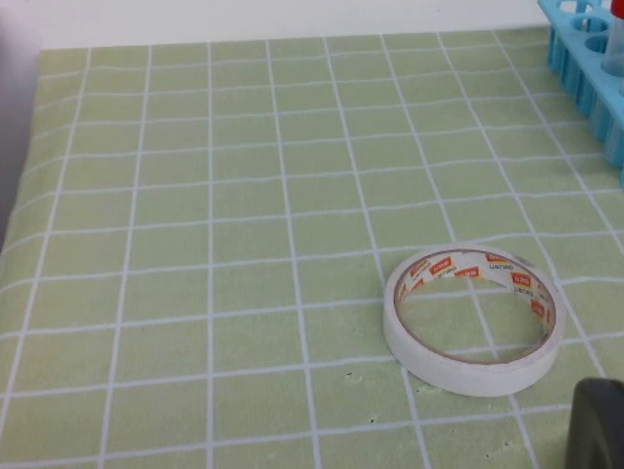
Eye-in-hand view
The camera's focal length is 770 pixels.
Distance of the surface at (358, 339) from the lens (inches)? 16.8 in.
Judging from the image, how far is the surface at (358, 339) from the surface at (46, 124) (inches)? 13.2 in.
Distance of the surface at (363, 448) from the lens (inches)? 14.6 in.
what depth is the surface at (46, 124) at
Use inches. 24.3 in.
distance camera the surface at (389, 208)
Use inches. 20.5 in.
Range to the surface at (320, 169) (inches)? 21.9 in.
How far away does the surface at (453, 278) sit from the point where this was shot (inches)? 18.2 in.
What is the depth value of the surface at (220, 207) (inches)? 20.6 in.
